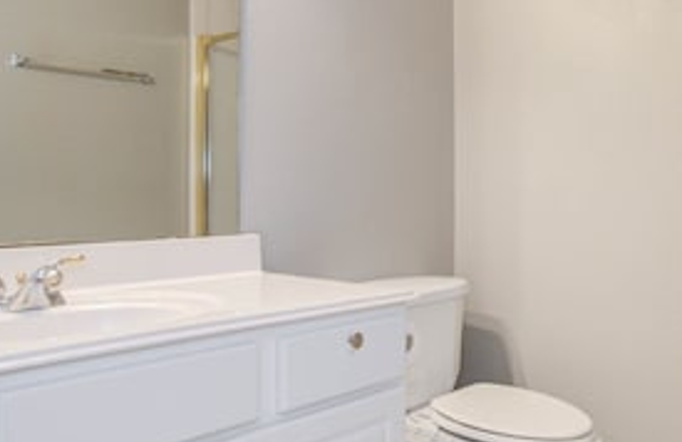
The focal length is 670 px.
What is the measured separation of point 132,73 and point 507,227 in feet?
4.25

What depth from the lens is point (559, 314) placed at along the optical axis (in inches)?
83.7

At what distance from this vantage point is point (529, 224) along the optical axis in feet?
7.20

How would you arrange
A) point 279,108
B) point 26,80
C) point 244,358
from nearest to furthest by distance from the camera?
point 244,358
point 26,80
point 279,108

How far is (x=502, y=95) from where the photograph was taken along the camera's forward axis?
224 centimetres

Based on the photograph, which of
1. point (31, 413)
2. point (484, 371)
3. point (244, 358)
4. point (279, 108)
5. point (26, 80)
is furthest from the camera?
point (484, 371)

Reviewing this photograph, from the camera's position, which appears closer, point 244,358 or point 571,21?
point 244,358

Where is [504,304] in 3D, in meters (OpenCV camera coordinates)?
(0.58, 0.28, 2.28)

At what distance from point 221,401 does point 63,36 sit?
88 cm

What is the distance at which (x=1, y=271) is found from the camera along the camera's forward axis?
4.50 ft

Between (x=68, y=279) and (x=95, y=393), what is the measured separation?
0.56 meters

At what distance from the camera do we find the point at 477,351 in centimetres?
235

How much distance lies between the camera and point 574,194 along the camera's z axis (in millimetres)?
2069

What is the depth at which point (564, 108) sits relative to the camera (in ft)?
6.83

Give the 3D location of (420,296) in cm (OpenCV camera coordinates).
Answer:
(23, 21, 185)

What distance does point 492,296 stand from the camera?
7.58ft

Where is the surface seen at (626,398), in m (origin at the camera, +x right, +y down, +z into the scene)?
(0.88, 0.54, 1.97)

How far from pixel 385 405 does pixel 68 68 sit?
0.98 metres

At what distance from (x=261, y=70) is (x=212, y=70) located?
0.45 feet

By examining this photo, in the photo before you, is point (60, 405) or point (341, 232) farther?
point (341, 232)

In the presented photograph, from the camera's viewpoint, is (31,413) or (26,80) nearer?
(31,413)

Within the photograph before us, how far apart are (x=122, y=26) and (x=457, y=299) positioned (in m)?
1.17

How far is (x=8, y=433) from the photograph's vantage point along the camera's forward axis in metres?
0.89
